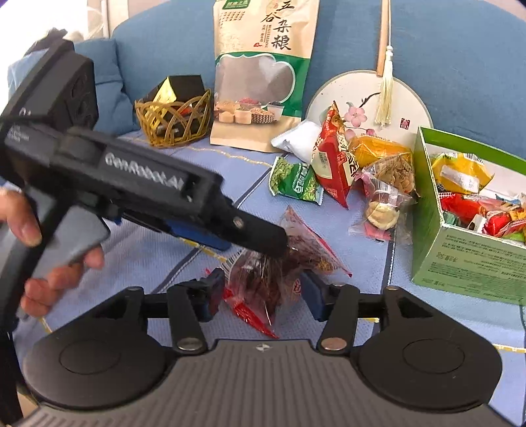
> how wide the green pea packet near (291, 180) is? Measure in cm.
3.9 centimeters
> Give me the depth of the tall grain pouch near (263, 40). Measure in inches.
Roughly 11.4 inches from the viewpoint.
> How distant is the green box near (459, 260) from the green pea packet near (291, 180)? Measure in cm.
Straight line: 18.2 centimeters.
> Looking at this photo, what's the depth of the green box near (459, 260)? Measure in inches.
5.6 inches from the camera.
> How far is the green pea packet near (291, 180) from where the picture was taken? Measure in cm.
Looks like 25.7 centimeters.
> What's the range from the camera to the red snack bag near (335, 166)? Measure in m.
Its depth is about 0.222 meters.
